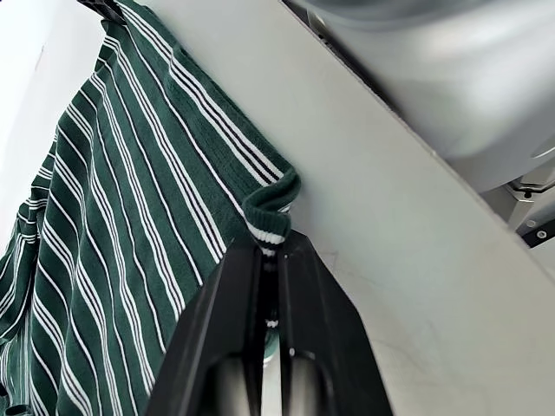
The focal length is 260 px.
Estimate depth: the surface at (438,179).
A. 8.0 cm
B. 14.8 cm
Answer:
A
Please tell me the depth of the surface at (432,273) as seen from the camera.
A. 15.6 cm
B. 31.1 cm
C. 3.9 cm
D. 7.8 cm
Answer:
D
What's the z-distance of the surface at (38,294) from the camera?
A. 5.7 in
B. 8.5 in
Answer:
B
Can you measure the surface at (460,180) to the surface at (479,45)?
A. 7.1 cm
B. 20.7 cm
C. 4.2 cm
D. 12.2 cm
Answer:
C
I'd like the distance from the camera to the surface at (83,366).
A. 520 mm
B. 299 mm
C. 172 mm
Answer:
C
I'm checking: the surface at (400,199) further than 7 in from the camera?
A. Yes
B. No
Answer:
B
